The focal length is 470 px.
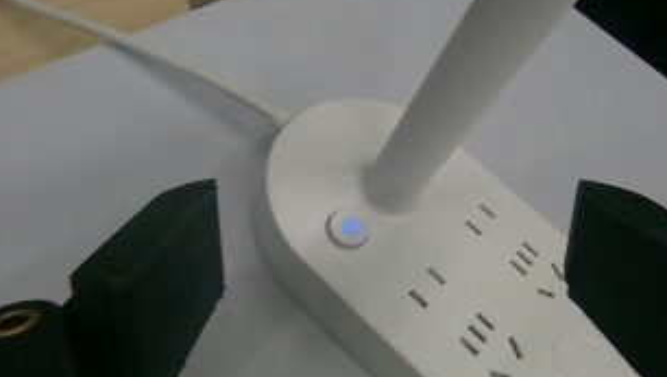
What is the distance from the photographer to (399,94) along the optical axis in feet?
0.892

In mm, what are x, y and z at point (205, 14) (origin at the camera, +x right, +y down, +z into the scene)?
(-70, -97, 262)

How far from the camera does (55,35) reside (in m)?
0.251

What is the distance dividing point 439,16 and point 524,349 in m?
0.235

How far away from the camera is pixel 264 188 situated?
0.181 meters

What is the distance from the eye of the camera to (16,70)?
0.235m

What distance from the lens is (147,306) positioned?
7.0cm

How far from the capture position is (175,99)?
0.225 metres

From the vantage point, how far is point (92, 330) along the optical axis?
6.7cm

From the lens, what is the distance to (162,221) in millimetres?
81

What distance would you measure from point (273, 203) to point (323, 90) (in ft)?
0.330

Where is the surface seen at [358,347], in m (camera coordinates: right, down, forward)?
(0.009, 0.059, 0.176)

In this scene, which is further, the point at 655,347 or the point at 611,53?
the point at 611,53

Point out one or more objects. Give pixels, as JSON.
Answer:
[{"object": "white cord", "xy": [105, 35]}]

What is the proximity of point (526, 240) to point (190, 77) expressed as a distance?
171 mm

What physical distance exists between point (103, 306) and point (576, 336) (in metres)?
0.177

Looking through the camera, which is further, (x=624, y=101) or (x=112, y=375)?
(x=624, y=101)

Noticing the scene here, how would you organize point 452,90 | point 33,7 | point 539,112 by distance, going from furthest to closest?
point 539,112, point 33,7, point 452,90
